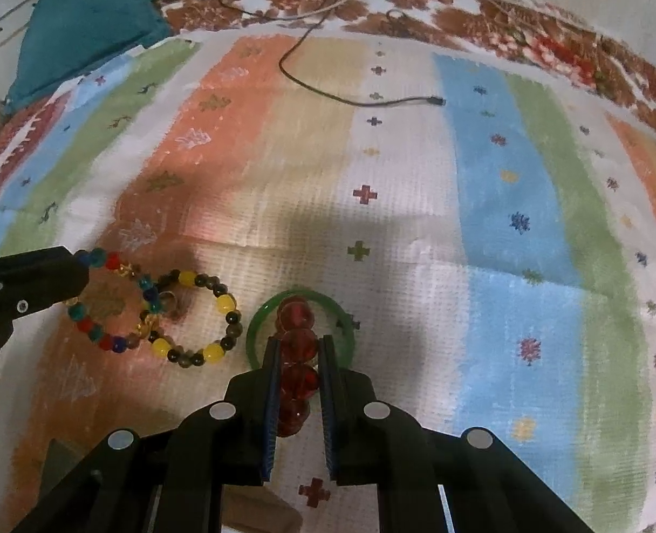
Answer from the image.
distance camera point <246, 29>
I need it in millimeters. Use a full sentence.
Point <246, 29> has a depth from the camera of 469 millimeters.
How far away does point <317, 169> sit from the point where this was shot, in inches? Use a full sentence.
The estimated depth of point <317, 169> from the camera is 11 inches.
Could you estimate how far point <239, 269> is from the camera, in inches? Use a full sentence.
Relative to the camera, point <239, 269> sits at a depth of 10 inches.
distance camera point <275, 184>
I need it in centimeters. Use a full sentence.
The camera is separated from point <275, 184> by 28 centimeters.
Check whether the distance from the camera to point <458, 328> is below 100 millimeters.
No.
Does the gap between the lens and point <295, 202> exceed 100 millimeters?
Yes.
